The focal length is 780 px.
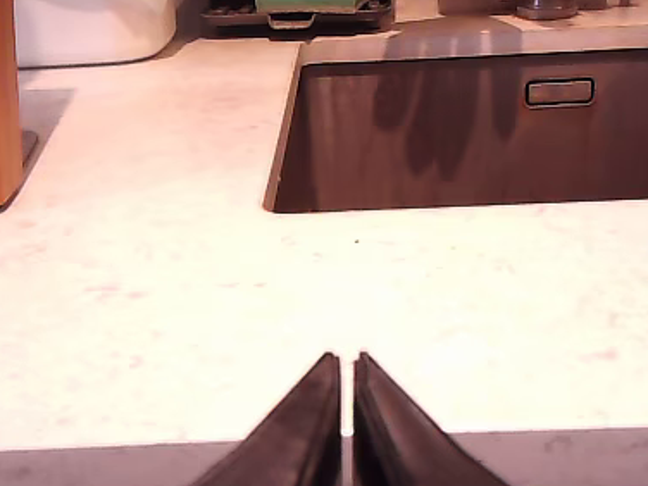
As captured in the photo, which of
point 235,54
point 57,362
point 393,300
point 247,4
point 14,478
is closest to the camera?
point 14,478

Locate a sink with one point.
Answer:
(564, 124)

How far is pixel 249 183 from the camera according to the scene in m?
0.314

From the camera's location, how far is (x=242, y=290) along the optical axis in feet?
0.735

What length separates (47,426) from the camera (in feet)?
0.552

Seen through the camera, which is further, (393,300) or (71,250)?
(71,250)

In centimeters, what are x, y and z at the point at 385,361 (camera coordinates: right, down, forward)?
(1.5, 2.8, 19.0)

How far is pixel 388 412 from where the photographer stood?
0.351 ft

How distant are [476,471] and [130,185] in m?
0.241

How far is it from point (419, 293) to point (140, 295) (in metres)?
0.079

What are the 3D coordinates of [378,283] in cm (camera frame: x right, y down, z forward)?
(1.6, 1.2, 22.8)

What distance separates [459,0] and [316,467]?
702 mm

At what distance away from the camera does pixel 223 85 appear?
485mm

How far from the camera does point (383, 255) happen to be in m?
0.246

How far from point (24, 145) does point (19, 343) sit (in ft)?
0.645

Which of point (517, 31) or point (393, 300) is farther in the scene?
point (517, 31)

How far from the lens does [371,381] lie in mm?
117

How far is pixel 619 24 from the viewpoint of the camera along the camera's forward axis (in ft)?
2.059
